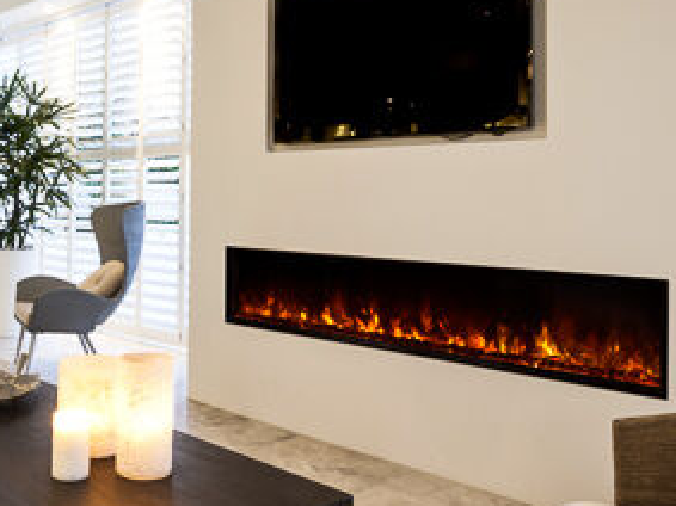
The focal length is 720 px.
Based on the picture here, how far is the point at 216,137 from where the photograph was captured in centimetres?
384

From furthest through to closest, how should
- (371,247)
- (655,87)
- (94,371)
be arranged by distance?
(371,247)
(655,87)
(94,371)

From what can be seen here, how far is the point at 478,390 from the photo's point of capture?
2.93 m

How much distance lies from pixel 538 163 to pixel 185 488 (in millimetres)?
1812

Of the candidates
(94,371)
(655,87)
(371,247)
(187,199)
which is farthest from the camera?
(187,199)

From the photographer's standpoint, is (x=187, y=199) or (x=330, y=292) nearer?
(x=330, y=292)

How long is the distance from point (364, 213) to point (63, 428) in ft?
6.33

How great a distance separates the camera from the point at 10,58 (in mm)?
6893

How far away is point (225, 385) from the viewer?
3.79 metres

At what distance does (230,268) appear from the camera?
12.4ft

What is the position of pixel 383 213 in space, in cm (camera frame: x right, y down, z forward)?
(18, -17, 321)

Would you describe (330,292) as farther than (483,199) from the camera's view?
Yes

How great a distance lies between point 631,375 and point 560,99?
3.27ft

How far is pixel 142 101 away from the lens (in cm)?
558

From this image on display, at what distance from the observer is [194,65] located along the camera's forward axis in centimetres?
395

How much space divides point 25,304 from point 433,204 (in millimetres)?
2662

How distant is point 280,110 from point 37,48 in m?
4.21

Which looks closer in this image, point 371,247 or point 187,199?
point 371,247

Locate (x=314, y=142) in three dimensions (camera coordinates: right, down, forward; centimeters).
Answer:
(-13, -53, 348)

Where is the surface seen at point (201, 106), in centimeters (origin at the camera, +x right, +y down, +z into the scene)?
(-75, -81, 390)

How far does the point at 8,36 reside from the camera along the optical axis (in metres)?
6.89

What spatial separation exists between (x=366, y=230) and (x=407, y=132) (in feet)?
1.48

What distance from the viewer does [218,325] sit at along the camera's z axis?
3813 mm
